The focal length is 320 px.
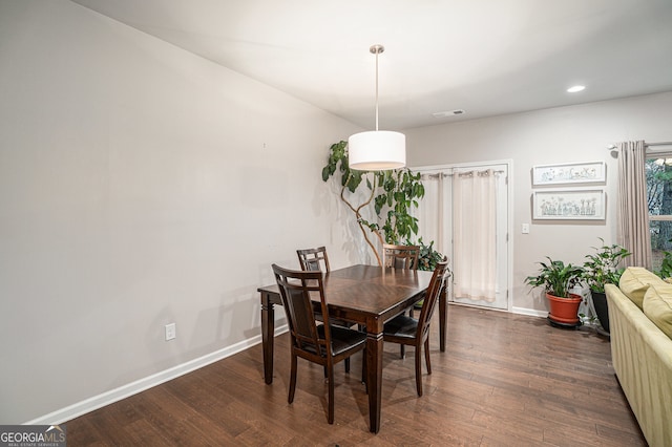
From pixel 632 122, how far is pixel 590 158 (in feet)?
1.76

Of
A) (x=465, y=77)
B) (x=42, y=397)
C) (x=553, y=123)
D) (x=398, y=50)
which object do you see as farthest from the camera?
(x=553, y=123)

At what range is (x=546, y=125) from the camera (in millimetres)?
4145

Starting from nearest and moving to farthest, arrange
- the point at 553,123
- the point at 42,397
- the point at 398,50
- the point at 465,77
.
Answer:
the point at 42,397 < the point at 398,50 < the point at 465,77 < the point at 553,123

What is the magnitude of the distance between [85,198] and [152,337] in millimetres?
1128

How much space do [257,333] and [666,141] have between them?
485cm

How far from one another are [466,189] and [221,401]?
400 centimetres

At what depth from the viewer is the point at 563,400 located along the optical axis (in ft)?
7.43

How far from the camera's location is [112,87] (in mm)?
2297

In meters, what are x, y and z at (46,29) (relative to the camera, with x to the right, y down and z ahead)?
(-1.79, -1.20, 2.01)

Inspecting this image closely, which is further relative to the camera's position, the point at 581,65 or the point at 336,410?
the point at 581,65

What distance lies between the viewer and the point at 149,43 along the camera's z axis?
8.20 feet

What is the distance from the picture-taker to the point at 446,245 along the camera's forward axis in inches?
191

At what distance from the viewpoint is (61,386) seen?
6.75 feet

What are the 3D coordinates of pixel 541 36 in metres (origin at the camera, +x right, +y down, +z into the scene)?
(1.56, -1.42, 2.46)

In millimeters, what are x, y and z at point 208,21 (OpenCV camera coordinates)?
(-905, -1434, 2301)

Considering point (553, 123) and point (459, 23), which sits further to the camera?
point (553, 123)

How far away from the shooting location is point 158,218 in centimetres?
254

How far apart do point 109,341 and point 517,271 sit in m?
4.54

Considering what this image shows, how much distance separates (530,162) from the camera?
13.9 ft

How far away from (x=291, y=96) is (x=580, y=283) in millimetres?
4064

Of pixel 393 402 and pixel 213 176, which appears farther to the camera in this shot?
pixel 213 176

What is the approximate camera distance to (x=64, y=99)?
6.81ft
